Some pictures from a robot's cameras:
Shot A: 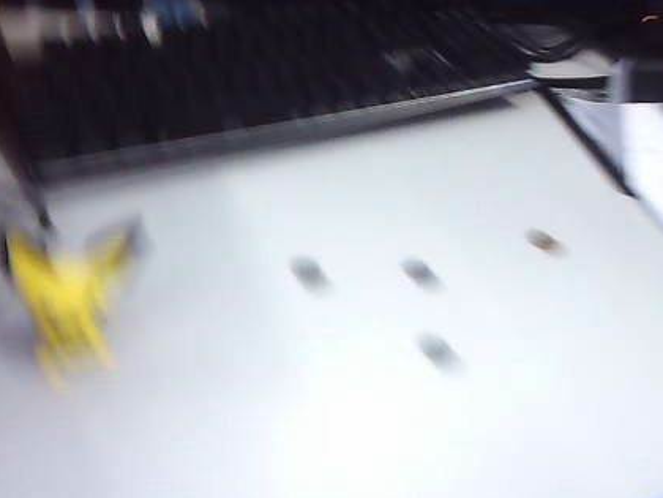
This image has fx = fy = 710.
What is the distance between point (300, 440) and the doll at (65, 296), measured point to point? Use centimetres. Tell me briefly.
12.5 centimeters or so.
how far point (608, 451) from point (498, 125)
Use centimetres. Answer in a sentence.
I'd say 33.9 centimeters.
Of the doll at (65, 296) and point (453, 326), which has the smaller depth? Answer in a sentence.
The doll at (65, 296) is closer to the camera.
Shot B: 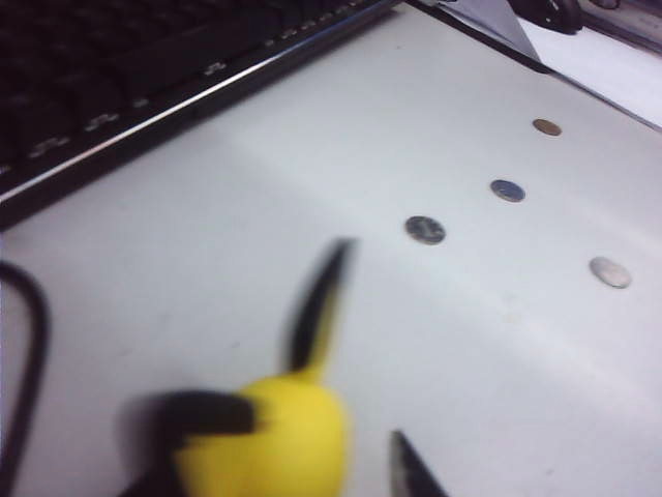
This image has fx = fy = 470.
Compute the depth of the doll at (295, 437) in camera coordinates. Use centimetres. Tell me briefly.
7.5 centimeters.
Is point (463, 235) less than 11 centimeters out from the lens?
nope
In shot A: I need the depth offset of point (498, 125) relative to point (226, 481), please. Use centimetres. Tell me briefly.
About 30.2 centimeters further away.
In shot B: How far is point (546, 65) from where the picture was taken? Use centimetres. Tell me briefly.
About 42.2 centimeters.
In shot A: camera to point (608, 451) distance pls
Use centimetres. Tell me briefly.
About 35.9 centimeters.
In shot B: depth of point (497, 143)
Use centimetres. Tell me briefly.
About 29.1 centimeters.
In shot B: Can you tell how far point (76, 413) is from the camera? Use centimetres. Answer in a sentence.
It's 12.1 centimeters away.
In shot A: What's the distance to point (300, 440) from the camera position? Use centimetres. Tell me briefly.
Roughly 34.2 centimeters from the viewpoint.
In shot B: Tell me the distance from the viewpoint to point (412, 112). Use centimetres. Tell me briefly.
Around 29.7 centimeters.
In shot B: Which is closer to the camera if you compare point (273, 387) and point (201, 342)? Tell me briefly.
point (273, 387)
